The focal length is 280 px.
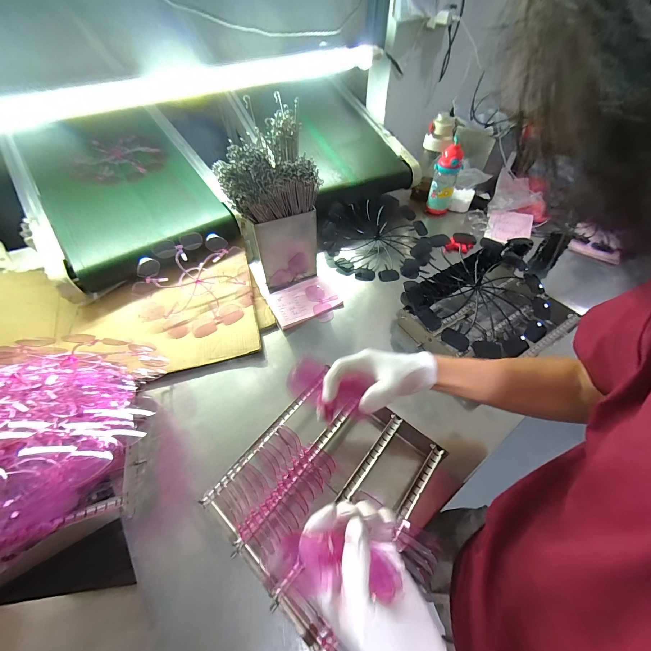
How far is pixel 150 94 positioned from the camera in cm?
92.5

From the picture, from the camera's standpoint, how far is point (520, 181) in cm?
102.0

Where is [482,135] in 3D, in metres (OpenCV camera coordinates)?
(0.526, -0.636, 0.939)

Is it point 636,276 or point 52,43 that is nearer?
point 52,43

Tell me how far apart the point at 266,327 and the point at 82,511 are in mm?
435

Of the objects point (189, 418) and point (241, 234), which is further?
point (241, 234)

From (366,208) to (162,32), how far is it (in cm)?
61.6

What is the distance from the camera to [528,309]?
63.4 cm

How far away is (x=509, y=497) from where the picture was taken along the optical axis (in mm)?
352

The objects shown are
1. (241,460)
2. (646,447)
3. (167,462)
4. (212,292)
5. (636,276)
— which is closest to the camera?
(646,447)

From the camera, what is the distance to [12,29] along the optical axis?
742mm

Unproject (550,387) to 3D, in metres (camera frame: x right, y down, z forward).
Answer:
(0.286, 0.079, 0.358)

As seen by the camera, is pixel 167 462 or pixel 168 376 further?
pixel 168 376

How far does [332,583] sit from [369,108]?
1.344m

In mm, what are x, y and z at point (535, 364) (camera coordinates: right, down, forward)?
(281, 52, 376)

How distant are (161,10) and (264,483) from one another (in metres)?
0.845

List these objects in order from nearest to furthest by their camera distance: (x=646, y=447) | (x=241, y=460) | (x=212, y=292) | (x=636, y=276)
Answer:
(x=646, y=447), (x=241, y=460), (x=212, y=292), (x=636, y=276)

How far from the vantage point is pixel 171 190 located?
0.831 metres

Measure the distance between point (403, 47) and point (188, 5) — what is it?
0.762 metres

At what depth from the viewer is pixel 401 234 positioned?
2.935ft

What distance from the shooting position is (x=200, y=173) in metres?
0.862

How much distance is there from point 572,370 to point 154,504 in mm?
656

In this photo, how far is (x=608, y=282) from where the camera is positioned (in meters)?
1.667
